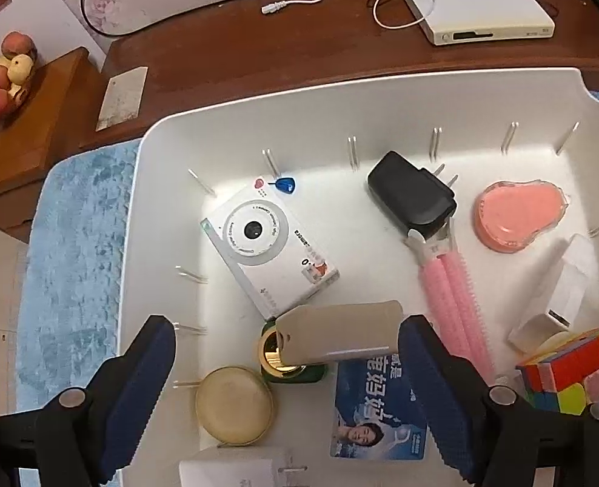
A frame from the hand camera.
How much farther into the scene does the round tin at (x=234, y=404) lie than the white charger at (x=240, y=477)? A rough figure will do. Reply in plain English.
4 centimetres.
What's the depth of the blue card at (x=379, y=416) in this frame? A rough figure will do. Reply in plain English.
Close to 18 centimetres.
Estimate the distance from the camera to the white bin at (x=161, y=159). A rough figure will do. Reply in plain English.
It's about 22 centimetres away.
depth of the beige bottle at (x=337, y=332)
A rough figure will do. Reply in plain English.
Roughly 17 centimetres from the viewpoint.
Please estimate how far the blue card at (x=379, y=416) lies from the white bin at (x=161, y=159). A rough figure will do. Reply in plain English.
About 20 centimetres.
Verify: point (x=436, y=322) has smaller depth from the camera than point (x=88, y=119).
yes
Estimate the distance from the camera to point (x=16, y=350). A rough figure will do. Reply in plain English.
Estimated at 27 centimetres.
